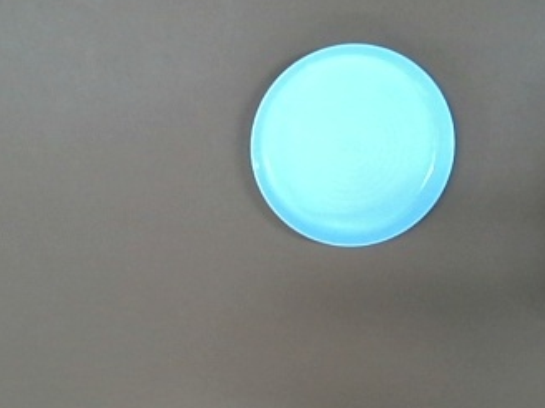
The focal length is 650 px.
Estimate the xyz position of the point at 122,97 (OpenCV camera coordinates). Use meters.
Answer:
(-0.143, -0.101, 0.605)

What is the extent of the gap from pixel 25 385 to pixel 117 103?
30.6 centimetres

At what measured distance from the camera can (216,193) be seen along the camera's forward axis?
2.025 feet

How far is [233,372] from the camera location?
643mm

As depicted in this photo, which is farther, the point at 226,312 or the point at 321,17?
the point at 226,312

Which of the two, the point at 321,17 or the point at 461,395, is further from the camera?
the point at 461,395

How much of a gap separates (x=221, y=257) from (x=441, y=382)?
0.250m

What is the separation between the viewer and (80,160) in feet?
2.014

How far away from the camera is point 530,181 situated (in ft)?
2.009

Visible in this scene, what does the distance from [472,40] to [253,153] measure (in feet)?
0.734

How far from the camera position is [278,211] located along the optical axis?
604 millimetres

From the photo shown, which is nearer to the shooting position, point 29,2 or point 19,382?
point 29,2

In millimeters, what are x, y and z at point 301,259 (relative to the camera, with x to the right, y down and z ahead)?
(27, 54, 626)

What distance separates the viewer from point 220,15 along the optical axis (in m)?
0.593

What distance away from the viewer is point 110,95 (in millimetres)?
605

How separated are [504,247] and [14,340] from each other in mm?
494

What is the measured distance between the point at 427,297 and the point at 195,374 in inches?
9.54

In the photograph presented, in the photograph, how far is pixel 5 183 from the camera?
61.8cm

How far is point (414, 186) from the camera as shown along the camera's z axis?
0.606 meters

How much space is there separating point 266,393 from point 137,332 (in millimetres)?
144

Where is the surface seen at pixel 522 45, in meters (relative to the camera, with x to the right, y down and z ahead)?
(0.226, -0.143, 0.595)
